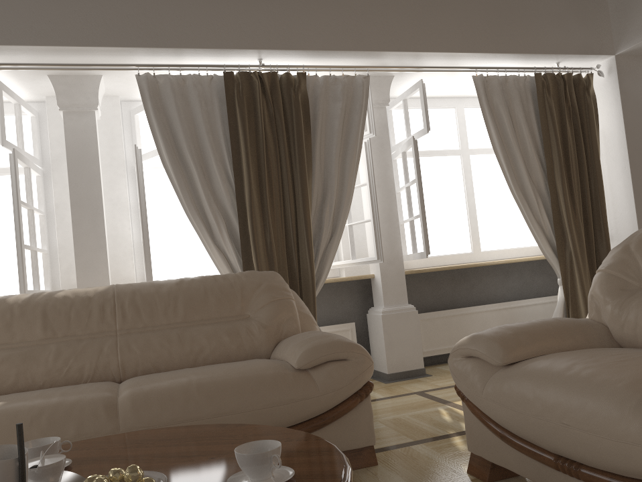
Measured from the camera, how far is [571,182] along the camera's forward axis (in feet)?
14.8

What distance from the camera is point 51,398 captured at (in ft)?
7.46

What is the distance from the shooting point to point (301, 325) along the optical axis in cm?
314

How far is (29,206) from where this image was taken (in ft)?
12.6

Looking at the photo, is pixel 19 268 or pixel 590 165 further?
pixel 590 165

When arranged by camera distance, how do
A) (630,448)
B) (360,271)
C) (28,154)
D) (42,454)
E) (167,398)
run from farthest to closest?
1. (360,271)
2. (28,154)
3. (167,398)
4. (630,448)
5. (42,454)

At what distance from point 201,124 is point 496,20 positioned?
229cm

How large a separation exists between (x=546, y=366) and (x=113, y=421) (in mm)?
1558

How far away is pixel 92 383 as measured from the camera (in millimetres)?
2554

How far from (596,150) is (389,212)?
1.69m

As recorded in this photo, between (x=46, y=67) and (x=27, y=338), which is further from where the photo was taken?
(x=46, y=67)

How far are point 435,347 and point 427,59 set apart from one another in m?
2.25

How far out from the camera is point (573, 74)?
16.5ft

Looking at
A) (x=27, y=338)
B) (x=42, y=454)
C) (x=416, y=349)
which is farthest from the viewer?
(x=416, y=349)

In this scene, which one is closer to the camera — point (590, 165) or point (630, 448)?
point (630, 448)

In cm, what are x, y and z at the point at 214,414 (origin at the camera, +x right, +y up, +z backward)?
(-42, -68, -232)

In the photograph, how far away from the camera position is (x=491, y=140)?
4458mm

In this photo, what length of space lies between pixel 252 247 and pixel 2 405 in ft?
5.75

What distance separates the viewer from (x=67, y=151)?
154 inches

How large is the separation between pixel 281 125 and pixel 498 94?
174cm

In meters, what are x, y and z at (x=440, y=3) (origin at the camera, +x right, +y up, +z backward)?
(0.85, 1.68, -4.21)

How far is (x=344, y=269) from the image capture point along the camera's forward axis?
4.78 metres

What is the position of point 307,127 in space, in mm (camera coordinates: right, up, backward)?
(-87, 754, -3959)
